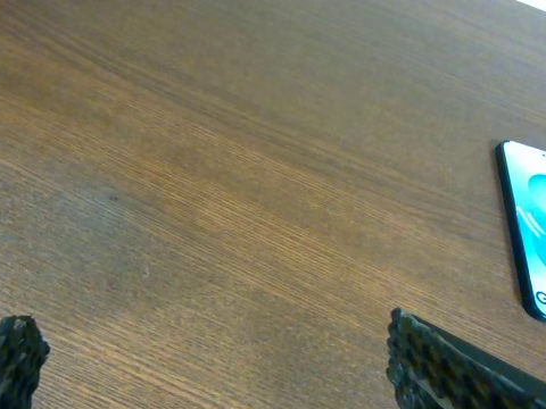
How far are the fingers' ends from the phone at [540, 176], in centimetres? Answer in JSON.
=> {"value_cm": 33.0}
